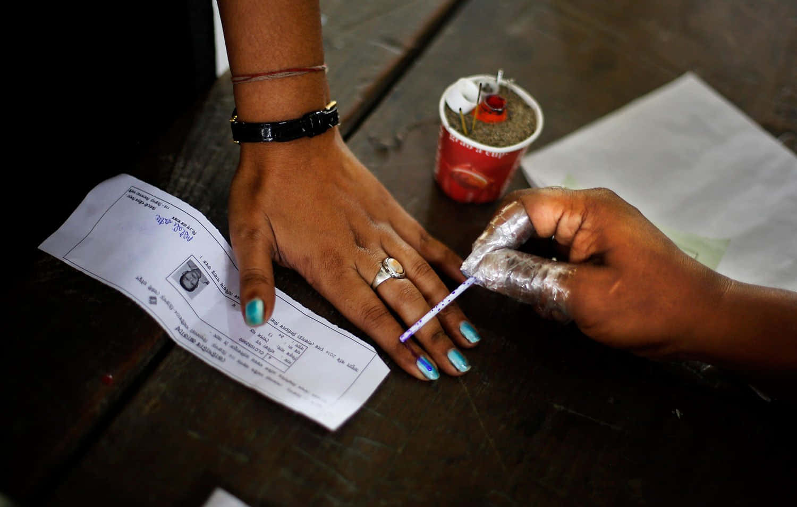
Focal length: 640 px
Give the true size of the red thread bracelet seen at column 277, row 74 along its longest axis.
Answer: 0.054 m
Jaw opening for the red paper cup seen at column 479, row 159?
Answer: 0.053 m
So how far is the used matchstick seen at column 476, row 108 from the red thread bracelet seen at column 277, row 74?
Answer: 0.118 m
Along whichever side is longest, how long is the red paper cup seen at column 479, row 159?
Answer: 0.079 m
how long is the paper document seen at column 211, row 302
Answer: 0.181 m
